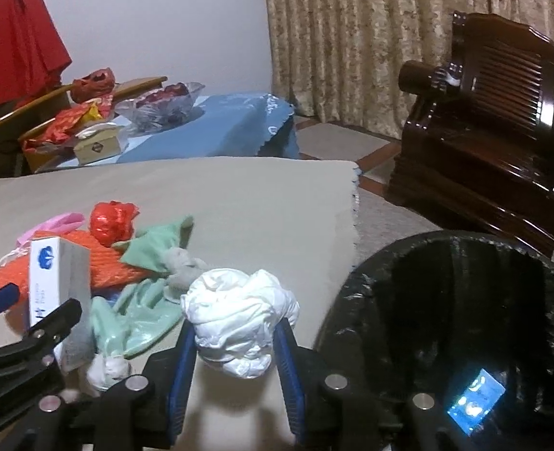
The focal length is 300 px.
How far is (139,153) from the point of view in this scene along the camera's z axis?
1.942 ft

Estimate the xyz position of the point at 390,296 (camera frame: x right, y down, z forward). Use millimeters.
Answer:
(98, 57, 233)

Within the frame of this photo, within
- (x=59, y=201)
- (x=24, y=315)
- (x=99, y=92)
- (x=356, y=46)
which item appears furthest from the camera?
(x=356, y=46)

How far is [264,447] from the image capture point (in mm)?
154

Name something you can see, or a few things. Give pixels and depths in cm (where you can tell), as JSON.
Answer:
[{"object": "crumpled white wad", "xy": [239, 322], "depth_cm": 11.2}, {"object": "black-lined trash bin", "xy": [476, 355], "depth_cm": 26.9}, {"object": "small blue packet", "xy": [476, 400]}, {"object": "counter", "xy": [235, 192], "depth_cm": 41.3}]

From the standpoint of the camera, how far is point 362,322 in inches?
7.58

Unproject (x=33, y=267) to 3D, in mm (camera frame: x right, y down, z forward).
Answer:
(-182, 28, 166)

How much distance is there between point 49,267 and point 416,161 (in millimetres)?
1242

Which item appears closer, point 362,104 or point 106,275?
point 106,275

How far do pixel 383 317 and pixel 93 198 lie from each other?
0.48 m

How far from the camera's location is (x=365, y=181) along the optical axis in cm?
146.5

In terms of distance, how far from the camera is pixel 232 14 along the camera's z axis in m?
1.89

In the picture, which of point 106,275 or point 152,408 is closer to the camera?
point 152,408

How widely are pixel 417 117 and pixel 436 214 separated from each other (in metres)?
0.42

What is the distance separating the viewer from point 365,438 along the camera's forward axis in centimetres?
5.3

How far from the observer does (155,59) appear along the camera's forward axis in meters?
1.66

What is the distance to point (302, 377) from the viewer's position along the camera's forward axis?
80mm

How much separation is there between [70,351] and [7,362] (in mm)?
76
